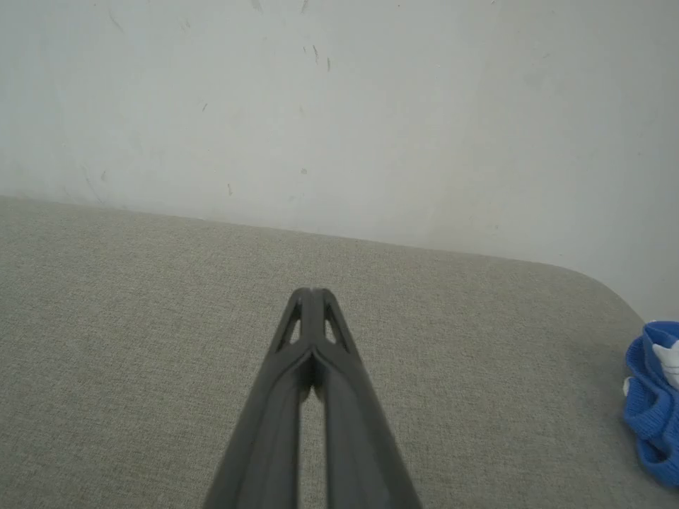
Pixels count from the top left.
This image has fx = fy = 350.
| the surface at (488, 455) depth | 9.4 in |
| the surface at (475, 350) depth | 12.5 in |
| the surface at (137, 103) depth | 19.9 in |
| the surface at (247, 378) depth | 10.2 in |
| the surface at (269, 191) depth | 22.7 in |
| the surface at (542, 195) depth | 21.6 in |
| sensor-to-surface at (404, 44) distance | 17.4 in |
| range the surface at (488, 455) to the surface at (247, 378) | 6.9 in |
